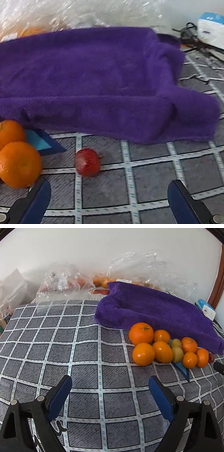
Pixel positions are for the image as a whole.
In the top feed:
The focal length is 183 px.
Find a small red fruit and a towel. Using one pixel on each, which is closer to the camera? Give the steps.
Small red fruit: at (87, 162), depth ≈ 14.4 cm
Towel: at (76, 83), depth ≈ 22.9 cm
Compare the depths: 14.4 < 22.9
Closer to the camera: small red fruit
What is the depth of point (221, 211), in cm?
11.8
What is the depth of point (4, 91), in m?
0.23
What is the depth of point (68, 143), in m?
0.17
